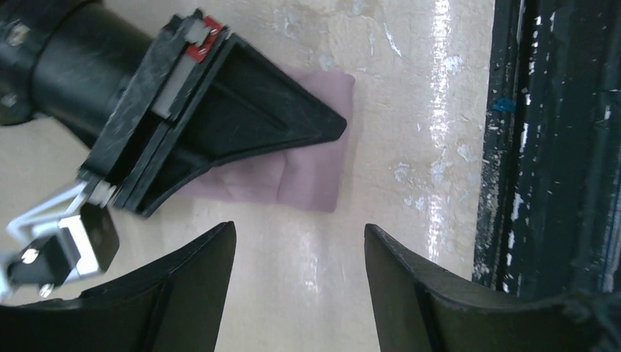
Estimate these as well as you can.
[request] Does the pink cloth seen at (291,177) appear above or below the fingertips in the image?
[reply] Above
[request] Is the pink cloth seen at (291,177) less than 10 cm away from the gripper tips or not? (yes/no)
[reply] Yes
